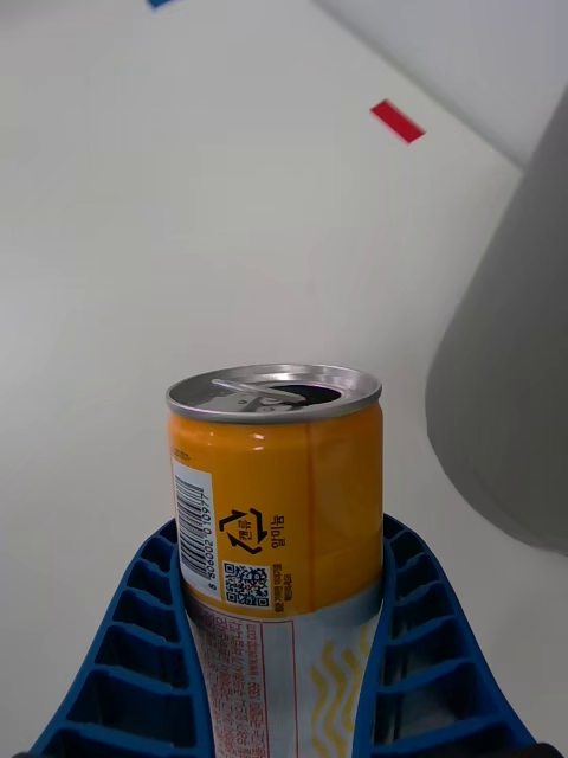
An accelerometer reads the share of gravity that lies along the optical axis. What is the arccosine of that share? approx. 21 deg
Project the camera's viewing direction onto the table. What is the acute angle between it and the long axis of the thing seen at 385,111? approx. 37 deg
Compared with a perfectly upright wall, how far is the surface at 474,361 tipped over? approx. 90 deg
